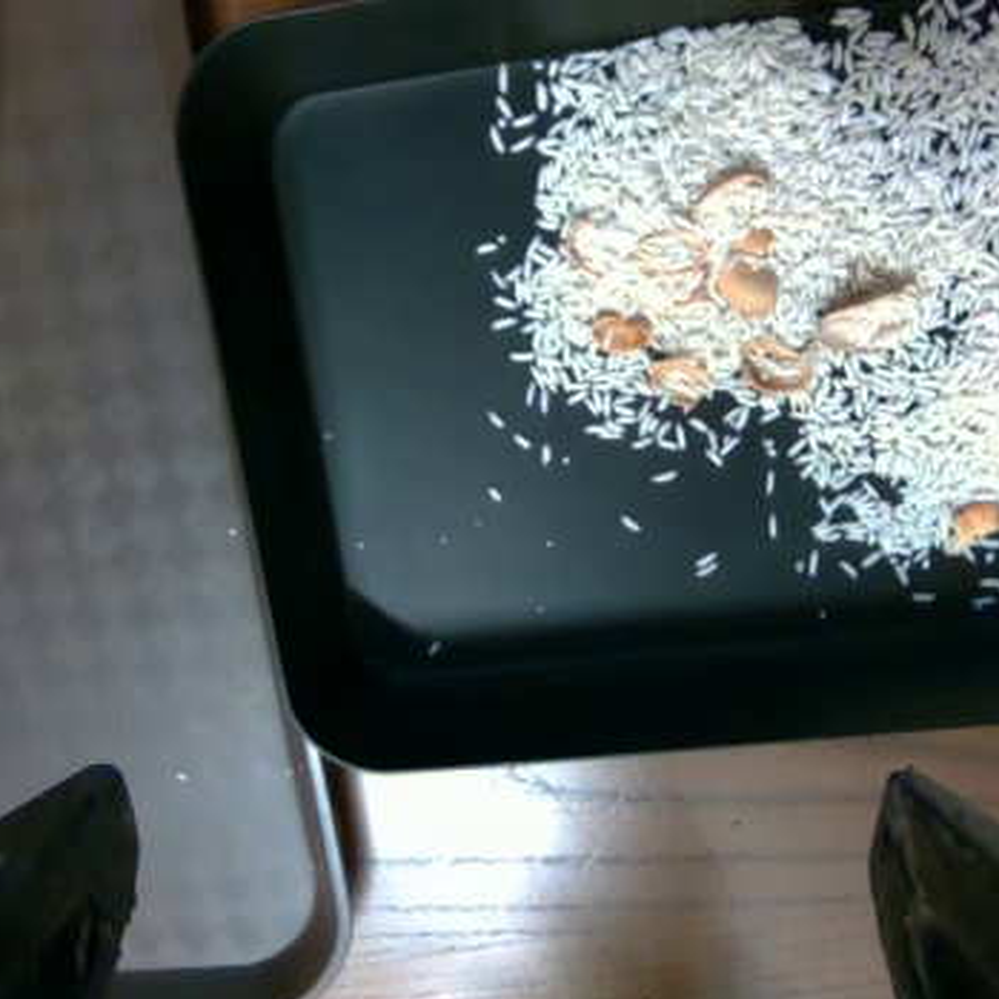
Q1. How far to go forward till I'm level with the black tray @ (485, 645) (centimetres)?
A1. 16 cm

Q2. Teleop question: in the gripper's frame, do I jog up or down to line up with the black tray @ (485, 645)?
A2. down

